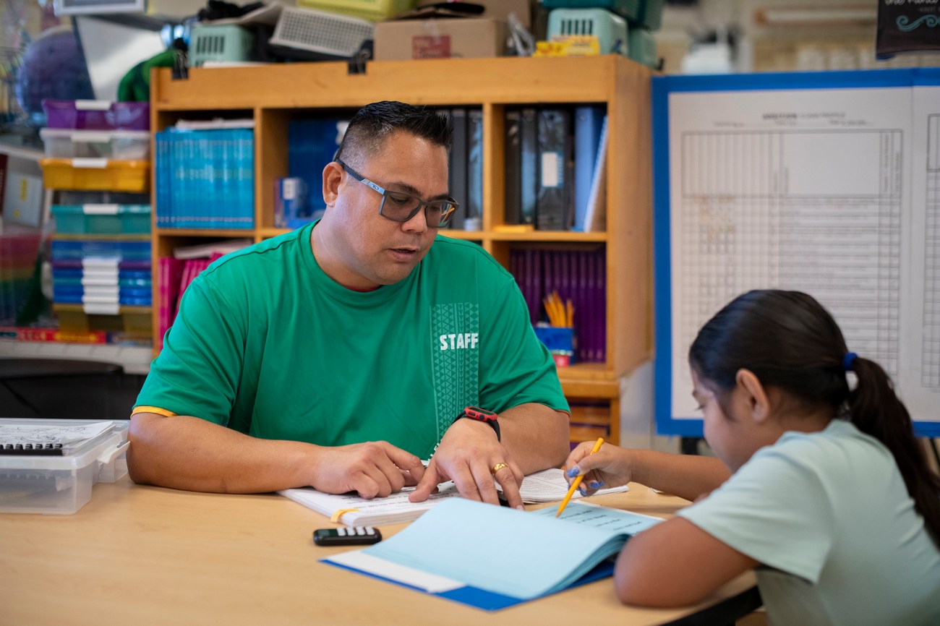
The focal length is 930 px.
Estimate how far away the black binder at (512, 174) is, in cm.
307.2
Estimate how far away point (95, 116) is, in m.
3.393
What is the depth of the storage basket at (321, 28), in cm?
317.6
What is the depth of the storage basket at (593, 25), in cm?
293.8
